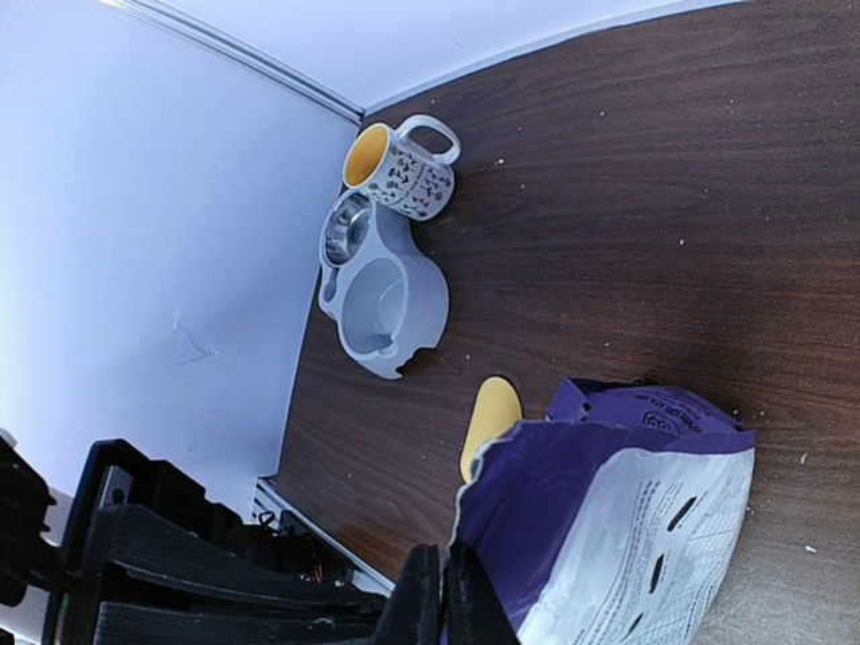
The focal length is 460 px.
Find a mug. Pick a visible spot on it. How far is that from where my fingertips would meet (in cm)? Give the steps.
Where the fingertips would meet: at (444, 563), depth ≈ 9.2 cm
Mug: at (390, 168), depth ≈ 50.0 cm
Ahead = object depth - fingertip depth = 50.0 - 9.2 = 40.8 cm
Right of the fingertips ≈ -5.4 cm
Down from the fingertips ≈ -22.6 cm
Straight-line distance = √(ahead² + right² + down²) = √(40.8² + (-5.4)² + (-22.6)²) = 47.0 cm
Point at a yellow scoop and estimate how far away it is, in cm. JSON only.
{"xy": [497, 410], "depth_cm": 43.9}
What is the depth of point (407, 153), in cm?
50.7
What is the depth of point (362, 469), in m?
0.572
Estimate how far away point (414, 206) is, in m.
0.556
